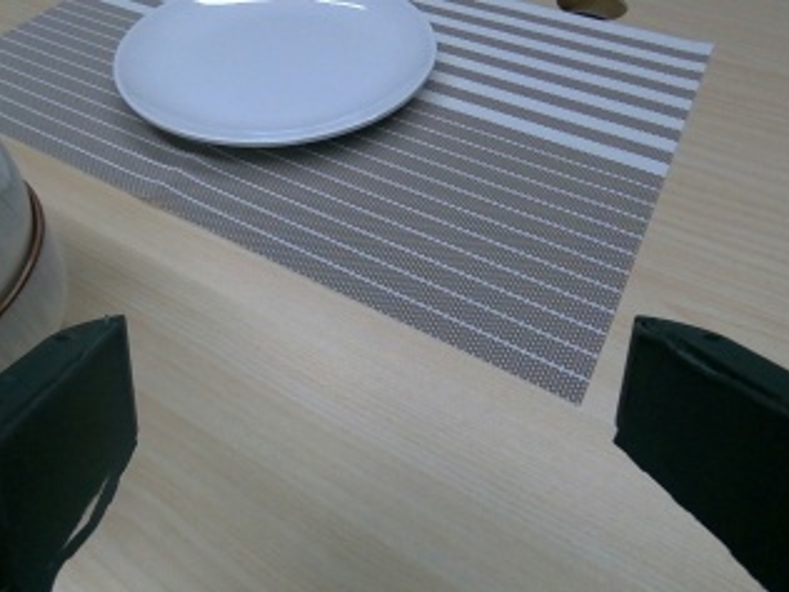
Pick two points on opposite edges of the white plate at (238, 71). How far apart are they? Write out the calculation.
Physical size ≈ 18.9 cm
Edge pixels: (116, 73), (428, 73)
Apparent size = 428 - 116 = 312 px
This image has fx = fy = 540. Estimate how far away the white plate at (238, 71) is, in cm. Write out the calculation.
Depth = focal length · physical size / apparent size = 540 · 18.9 / 312 = 32.7 cm
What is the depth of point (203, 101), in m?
0.328
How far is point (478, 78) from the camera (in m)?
0.343
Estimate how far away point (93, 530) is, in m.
0.187
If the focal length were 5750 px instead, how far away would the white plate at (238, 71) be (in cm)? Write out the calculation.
Depth = focal length · physical size / apparent size = 5750 · 18.9 / 312 = 348.3 cm
